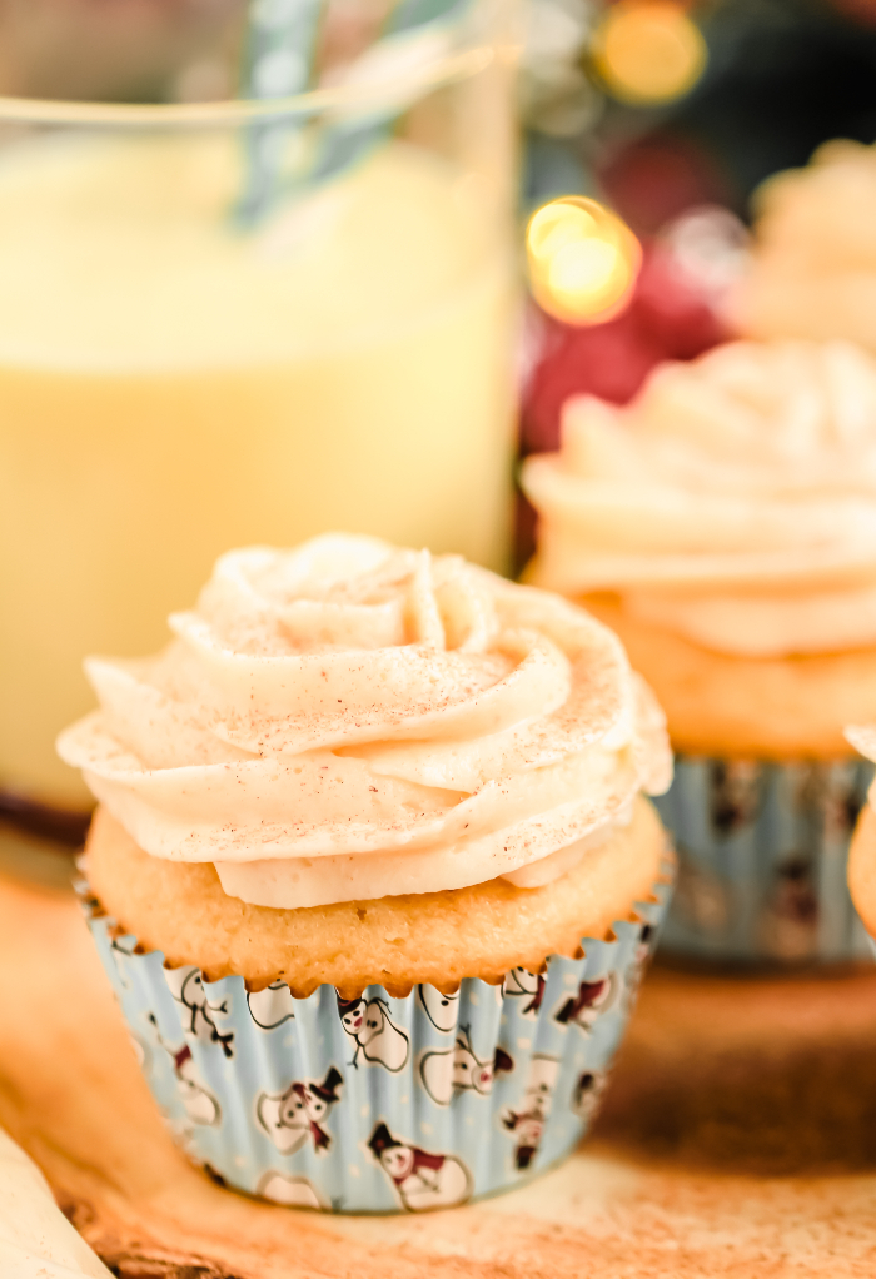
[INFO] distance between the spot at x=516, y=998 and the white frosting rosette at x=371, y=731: 4 cm
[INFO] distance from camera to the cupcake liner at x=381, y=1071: 23 cm
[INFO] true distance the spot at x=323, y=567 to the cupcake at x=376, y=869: 5 cm
